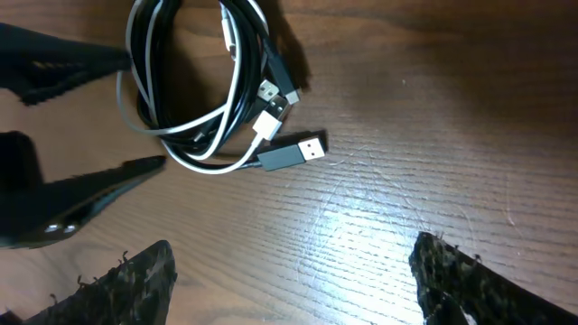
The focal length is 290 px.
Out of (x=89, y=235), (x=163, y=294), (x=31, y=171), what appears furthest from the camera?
(x=89, y=235)

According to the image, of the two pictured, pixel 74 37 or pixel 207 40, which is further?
pixel 74 37

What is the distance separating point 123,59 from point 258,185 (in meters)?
0.118

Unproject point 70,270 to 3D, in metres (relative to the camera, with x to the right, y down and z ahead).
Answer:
(-0.261, 0.132, 0.351)

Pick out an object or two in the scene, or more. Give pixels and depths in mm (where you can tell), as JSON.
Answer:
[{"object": "black USB plug", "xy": [293, 154], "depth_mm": 170}, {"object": "cables", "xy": [237, 86]}]

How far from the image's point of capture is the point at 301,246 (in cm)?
18.8

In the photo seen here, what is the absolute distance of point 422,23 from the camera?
5.33 inches

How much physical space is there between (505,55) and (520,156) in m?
0.044

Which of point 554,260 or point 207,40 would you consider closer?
point 554,260

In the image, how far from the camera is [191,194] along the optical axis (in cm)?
22.8

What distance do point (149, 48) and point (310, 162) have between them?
13.7 cm

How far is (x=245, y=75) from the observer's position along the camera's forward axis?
16.1 cm

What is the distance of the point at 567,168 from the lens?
0.394 ft

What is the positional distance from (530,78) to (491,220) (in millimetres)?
65

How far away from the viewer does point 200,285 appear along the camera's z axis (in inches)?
9.52

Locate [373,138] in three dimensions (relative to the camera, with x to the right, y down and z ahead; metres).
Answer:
(0.046, -0.012, 0.155)

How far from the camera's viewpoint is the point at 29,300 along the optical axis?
431 mm

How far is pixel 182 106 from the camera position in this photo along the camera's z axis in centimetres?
21.6
